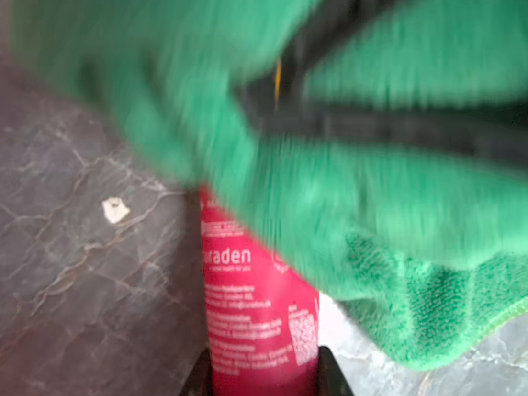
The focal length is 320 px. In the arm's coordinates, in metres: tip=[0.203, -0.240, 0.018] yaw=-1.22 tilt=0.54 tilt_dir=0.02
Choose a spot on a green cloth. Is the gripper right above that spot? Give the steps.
Green cloth: at (426, 213)
Spot straight below the gripper: (265, 364)
Gap right in the image ≈ 0.028 m
Gap up in the image ≈ 0.043 m
Image right, in the arm's axes = (cos(yaw), sin(yaw)) = (cos(-1.22), sin(-1.22)) = (0.344, -0.939)
Image up, in the arm's axes = (-sin(yaw), cos(yaw)) = (0.939, 0.344)
Move = gap right × image right + gap up × image up = 0.028 × (0.344, -0.939) + 0.043 × (0.939, 0.344) = (0.050, -0.012) m
Goal = tip + move = (0.203, -0.240) + (0.050, -0.012) = (0.253, -0.252) m
Length of the move = √(0.050² + (-0.012)²) = 0.051 m
Lined up (within 0.02 m)? 0.051 ≥ 0.02, so no
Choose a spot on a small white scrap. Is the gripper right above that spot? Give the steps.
Small white scrap: at (116, 209)
Spot straight below the gripper: (265, 364)
Gap right in the image ≈ -0.044 m
Gap up in the image ≈ 0.043 m
Image right, in the arm's axes = (cos(yaw), sin(yaw)) = (cos(-1.22), sin(-1.22)) = (0.344, -0.939)
Image up, in the arm's axes = (-sin(yaw), cos(yaw)) = (0.939, 0.344)
Move = gap right × image right + gap up × image up = -0.044 × (0.344, -0.939) + 0.043 × (0.939, 0.344) = (0.025, 0.056) m
Goal = tip + move = (0.203, -0.240) + (0.025, 0.056) = (0.228, -0.184) m
Length of the move = √(0.025² + 0.056²) = 0.061 m
Lined up (within 0.02 m)? 0.061 ≥ 0.02, so no
